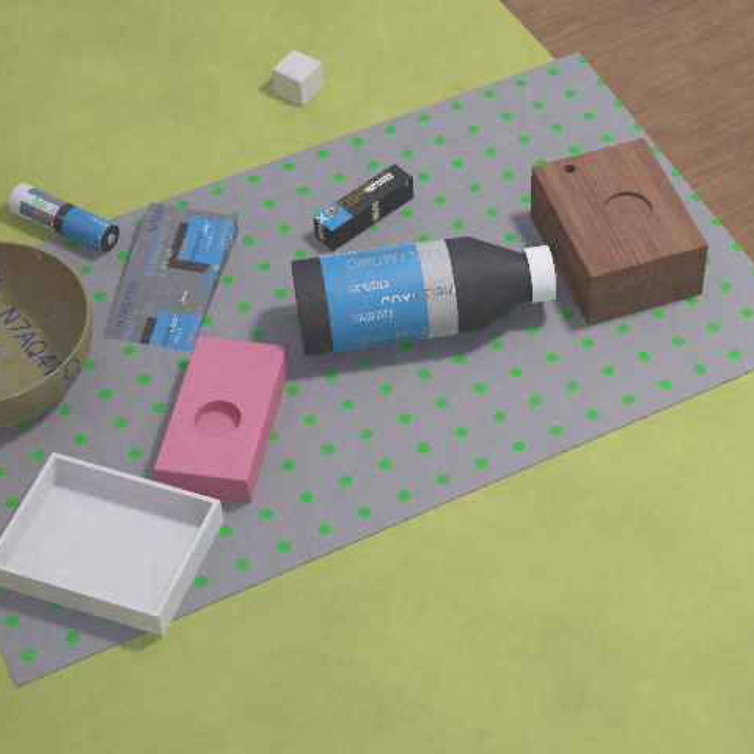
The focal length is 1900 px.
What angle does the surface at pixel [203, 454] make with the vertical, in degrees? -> 90
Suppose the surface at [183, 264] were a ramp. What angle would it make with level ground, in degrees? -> 9
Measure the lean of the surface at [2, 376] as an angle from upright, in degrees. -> 90
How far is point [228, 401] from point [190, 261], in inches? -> 4
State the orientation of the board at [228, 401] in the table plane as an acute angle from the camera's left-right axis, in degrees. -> 79
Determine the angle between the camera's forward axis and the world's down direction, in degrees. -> 39
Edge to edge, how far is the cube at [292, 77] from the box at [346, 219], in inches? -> 3
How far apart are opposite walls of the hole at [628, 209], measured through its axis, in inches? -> 1
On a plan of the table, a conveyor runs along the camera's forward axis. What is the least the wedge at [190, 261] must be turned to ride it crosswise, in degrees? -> 76
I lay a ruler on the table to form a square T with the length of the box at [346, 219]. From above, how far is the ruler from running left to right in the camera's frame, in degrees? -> 52
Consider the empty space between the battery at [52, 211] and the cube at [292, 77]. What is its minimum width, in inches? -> 6
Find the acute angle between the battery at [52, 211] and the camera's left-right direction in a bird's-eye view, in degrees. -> 32
